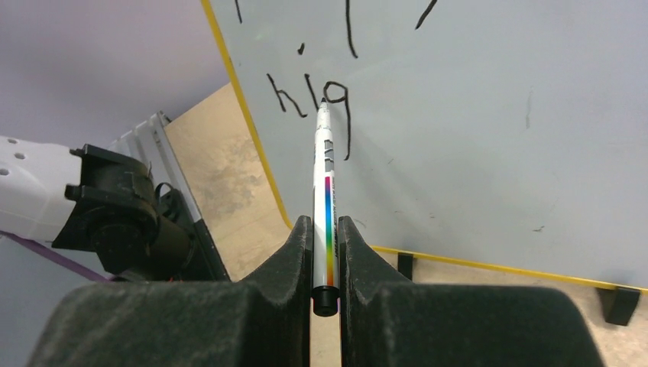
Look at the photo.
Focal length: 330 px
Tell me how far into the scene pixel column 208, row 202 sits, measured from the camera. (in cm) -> 43
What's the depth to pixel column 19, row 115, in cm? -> 47
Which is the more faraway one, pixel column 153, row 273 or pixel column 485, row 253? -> pixel column 153, row 273
